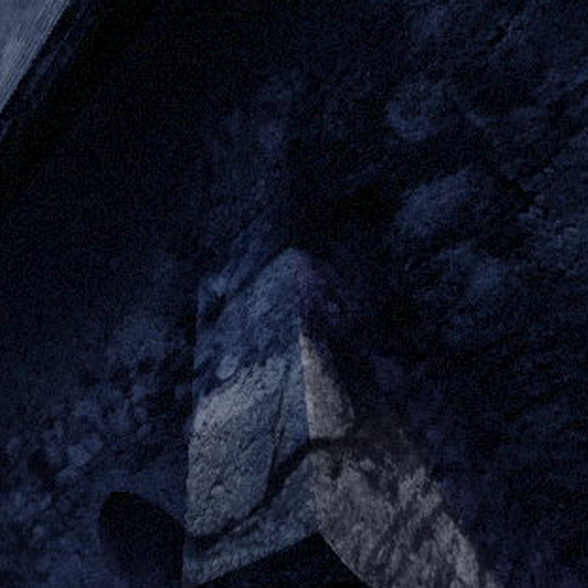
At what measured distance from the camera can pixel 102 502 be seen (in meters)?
4.04

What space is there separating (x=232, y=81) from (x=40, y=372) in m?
2.44

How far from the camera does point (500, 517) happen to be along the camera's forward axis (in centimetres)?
252

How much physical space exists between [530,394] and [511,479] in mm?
396

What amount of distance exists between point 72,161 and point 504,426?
263 centimetres

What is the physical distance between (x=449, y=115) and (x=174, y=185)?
1.42 metres

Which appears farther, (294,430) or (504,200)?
(504,200)

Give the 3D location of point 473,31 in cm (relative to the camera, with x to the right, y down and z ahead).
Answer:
(66, -99, 225)

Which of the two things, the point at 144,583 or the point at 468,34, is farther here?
the point at 144,583

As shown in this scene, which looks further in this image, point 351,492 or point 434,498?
point 434,498

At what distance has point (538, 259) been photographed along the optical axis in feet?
7.81

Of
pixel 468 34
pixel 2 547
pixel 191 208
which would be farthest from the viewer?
pixel 2 547

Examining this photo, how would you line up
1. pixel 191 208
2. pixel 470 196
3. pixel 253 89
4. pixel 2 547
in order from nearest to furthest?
pixel 470 196, pixel 253 89, pixel 191 208, pixel 2 547

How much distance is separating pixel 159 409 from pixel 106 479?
80 centimetres

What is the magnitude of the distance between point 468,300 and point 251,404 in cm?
99

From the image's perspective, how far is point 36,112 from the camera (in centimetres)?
278

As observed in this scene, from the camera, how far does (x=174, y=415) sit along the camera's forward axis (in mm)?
3511

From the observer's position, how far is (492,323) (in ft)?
8.29

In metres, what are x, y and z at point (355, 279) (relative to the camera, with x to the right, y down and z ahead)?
(0.26, -0.07, 2.75)

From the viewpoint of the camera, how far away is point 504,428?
263 cm

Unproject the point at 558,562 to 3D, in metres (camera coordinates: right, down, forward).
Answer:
(1.06, 1.07, 2.64)

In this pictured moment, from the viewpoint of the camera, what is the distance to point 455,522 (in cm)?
229

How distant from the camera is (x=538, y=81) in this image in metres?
2.21
